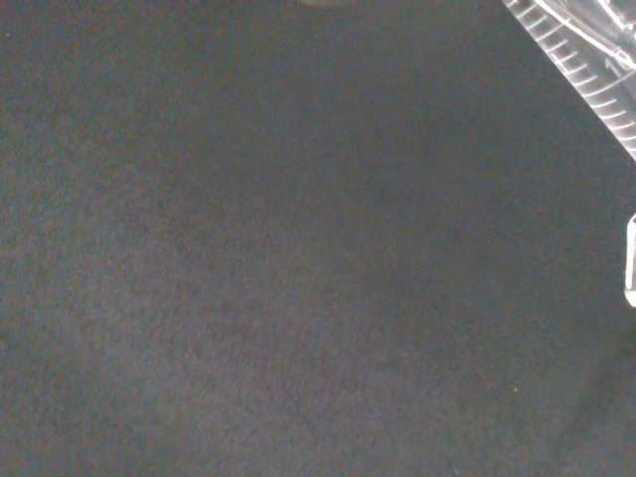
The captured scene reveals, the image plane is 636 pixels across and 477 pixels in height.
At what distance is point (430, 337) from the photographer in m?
0.261

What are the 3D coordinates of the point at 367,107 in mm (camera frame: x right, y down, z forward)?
(20, -57, 261)

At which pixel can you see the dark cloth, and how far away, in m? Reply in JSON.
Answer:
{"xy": [277, 258], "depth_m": 0.265}

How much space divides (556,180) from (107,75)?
19.9 cm

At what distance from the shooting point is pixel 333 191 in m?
0.263

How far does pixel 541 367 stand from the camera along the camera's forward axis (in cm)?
25.8

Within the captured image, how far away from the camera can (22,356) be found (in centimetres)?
27.4

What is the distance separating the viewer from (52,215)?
27.2 centimetres

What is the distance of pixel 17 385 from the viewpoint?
27.5 centimetres

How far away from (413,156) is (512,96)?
47 mm

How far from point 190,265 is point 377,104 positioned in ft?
0.353

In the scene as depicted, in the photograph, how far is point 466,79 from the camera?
0.845 ft

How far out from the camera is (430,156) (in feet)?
0.851

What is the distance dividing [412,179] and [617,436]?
0.452 ft

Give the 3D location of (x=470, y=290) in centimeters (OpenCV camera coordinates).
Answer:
(6.4, 2.2, 25.9)
